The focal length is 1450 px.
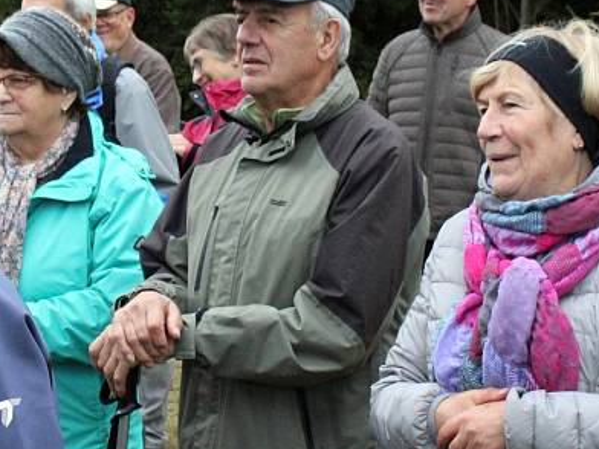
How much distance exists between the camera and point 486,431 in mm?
2957

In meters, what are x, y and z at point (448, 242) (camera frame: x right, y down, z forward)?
(0.34, 0.04, 3.32)

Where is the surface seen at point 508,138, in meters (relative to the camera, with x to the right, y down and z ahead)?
(0.45, -0.19, 3.16)

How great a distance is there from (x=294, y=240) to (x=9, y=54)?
3.47ft

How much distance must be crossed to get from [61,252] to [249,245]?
63 centimetres

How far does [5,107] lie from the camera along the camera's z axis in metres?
4.05

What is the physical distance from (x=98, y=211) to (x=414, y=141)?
12.6 ft

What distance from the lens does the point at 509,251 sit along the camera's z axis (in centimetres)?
313

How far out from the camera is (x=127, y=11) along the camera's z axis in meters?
7.79

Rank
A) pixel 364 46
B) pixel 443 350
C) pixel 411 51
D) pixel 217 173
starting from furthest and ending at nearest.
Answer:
1. pixel 364 46
2. pixel 411 51
3. pixel 217 173
4. pixel 443 350

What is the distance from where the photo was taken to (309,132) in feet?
12.1

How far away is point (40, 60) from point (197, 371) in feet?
3.31

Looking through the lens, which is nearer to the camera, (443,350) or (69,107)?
(443,350)

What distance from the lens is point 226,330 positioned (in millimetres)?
3443

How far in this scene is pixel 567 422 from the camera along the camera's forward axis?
2914 mm

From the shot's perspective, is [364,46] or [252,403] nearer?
[252,403]

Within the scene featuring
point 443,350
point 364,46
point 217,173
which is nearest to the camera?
point 443,350

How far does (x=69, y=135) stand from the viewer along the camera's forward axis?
13.5 feet

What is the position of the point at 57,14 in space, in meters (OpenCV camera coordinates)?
(-0.71, -0.61, 4.21)

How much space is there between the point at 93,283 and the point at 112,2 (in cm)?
393

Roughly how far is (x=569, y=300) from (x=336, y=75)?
103 centimetres

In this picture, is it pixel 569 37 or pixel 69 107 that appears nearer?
pixel 569 37

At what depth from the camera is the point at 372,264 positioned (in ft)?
11.5
